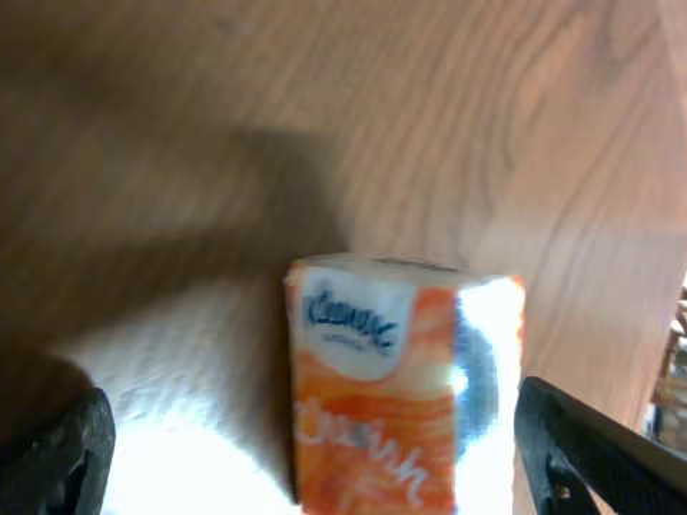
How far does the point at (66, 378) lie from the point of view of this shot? 0.087m
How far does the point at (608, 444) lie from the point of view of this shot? 0.071m
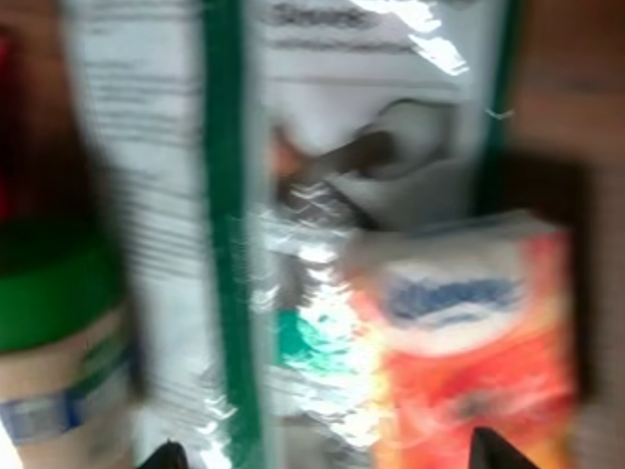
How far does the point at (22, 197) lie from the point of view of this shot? 0.235m
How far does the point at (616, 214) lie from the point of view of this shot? 0.148m
